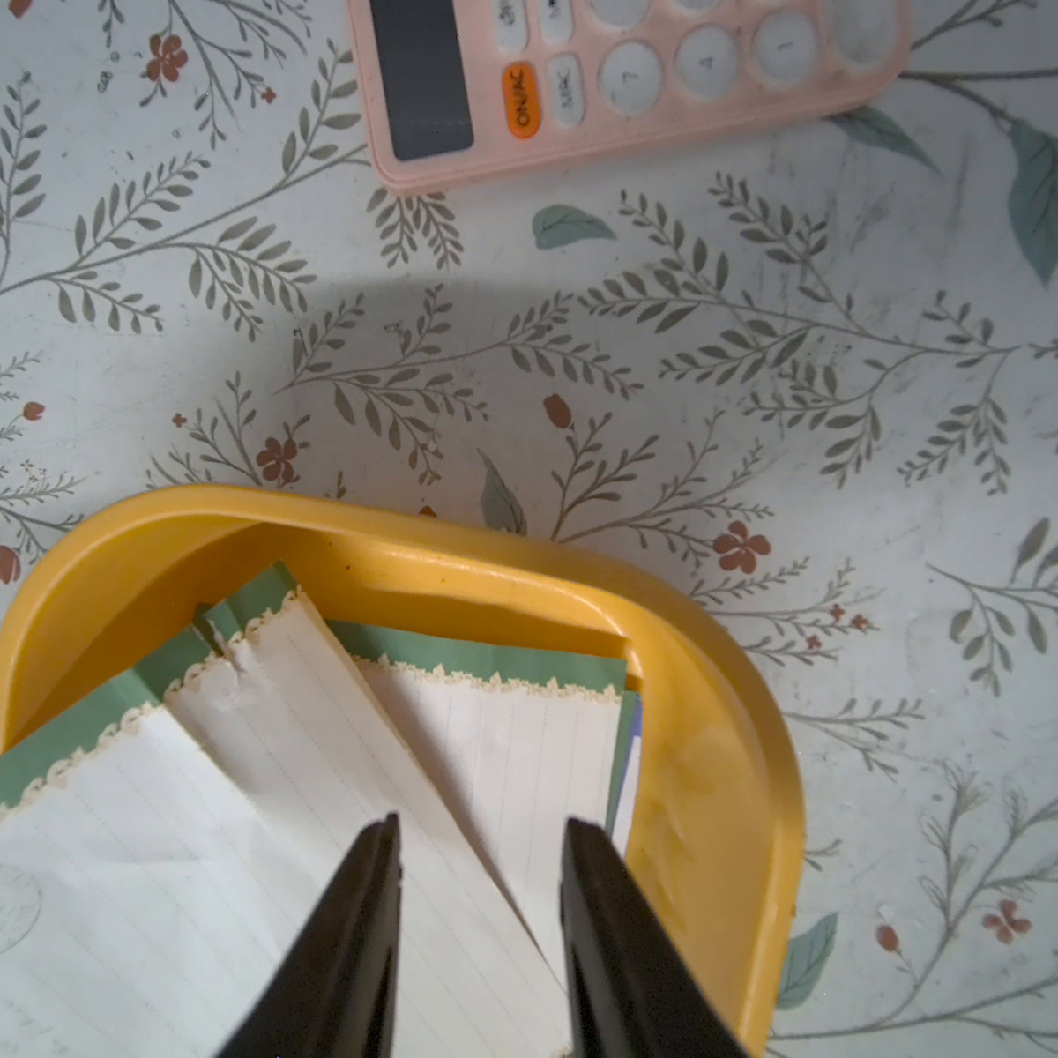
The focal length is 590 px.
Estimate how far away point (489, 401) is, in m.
0.174
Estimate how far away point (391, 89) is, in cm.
15.3
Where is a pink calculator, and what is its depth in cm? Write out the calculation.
Location: (629, 82)
Opposite edges: (364, 96), (871, 96)
Size in the image = 871 − 364 = 507 px
Actual size ≈ 13.1 cm
Distance = focal length × actual size / size in the image = 590 × 13.1 / 507 = 15.2 cm
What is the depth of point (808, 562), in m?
0.170
